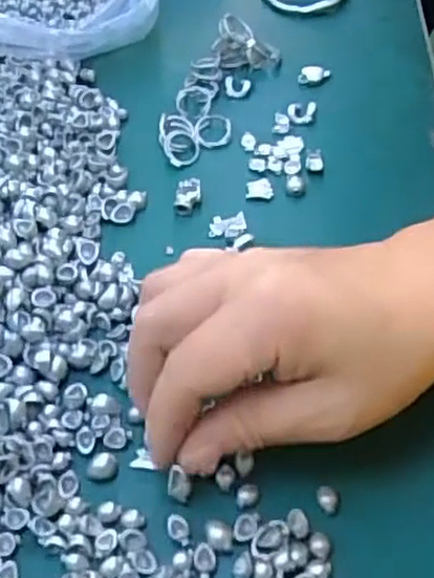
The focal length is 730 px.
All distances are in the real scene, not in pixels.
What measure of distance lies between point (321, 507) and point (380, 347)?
0.07 m

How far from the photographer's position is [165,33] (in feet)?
1.59

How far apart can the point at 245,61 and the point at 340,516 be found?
0.27 meters

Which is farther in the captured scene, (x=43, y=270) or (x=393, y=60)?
(x=393, y=60)

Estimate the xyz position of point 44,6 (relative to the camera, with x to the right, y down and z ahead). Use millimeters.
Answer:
(-117, -192, 466)

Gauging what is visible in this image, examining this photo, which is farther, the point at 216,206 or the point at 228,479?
the point at 216,206

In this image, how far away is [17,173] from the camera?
0.37 metres

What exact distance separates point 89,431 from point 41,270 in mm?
79

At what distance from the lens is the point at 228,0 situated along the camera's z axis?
0.50m

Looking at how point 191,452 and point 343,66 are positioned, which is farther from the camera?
point 343,66

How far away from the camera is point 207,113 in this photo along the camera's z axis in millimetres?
418

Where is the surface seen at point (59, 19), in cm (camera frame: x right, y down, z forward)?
(-10.5, -17.9, 45.9)

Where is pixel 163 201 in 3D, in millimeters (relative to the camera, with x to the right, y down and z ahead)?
(-28, -46, 378)

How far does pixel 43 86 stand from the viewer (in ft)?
1.37

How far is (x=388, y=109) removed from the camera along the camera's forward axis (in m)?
0.41

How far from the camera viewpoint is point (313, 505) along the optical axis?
0.29 metres

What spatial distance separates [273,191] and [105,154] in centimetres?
9.5

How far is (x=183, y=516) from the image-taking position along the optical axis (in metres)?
0.29

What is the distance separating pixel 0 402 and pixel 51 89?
0.20 meters

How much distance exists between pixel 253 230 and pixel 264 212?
0.01 metres

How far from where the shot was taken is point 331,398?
257mm

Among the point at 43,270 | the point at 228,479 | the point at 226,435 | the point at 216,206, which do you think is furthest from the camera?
the point at 216,206

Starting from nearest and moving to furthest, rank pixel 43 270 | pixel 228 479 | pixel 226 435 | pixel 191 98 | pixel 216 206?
pixel 226 435, pixel 228 479, pixel 43 270, pixel 216 206, pixel 191 98
